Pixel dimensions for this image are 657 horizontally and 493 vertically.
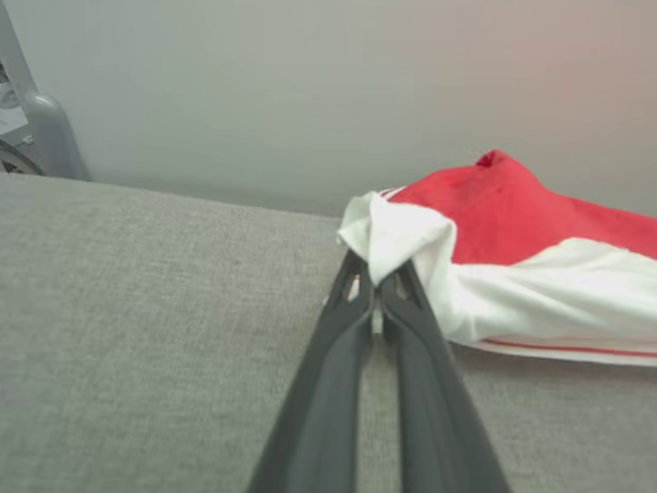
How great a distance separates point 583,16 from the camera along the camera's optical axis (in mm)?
275

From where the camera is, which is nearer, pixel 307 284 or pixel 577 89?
pixel 307 284

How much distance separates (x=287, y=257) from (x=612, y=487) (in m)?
0.17

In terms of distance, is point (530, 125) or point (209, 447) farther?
point (530, 125)

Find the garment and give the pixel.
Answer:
(527, 215)

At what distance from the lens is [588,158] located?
0.36m

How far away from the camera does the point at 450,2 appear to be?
0.29 metres

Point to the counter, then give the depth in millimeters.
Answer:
(57, 310), 155 millimeters

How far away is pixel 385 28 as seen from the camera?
31.1 cm

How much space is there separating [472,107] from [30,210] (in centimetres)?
33.9

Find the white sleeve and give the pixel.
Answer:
[567, 294]

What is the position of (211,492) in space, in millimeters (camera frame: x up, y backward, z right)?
(-76, -123, -36)

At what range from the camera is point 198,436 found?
0.436 feet

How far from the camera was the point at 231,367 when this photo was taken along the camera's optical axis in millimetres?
150

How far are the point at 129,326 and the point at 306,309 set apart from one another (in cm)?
6.9

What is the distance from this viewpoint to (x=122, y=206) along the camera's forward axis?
0.20m

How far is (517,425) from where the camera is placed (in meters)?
0.15

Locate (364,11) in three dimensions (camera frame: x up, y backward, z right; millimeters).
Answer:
(196, -305, 29)

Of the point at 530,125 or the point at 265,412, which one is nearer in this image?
the point at 265,412

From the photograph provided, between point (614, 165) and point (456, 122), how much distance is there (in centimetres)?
17.1
